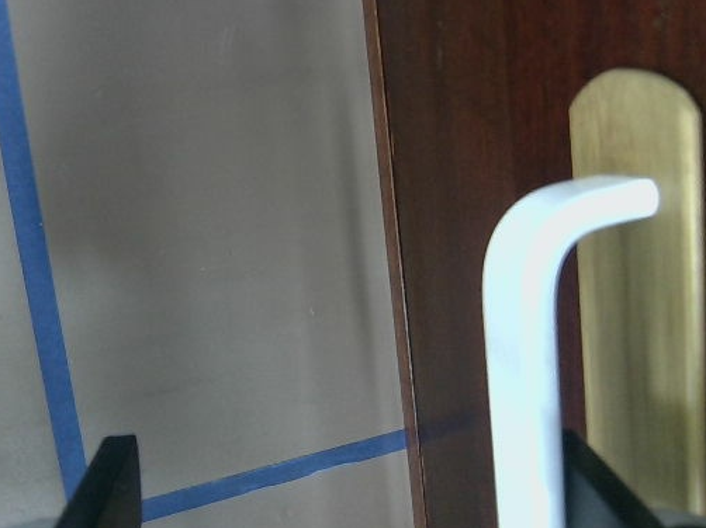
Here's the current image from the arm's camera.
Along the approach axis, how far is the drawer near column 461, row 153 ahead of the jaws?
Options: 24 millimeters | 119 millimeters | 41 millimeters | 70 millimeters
70 millimeters
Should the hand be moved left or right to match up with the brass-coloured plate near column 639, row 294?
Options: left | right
right
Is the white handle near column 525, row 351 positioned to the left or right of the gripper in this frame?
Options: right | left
right
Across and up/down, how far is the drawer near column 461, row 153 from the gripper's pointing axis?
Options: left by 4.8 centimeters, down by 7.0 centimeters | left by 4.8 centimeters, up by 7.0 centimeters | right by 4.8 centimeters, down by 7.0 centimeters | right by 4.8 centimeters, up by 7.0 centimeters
right by 4.8 centimeters, up by 7.0 centimeters
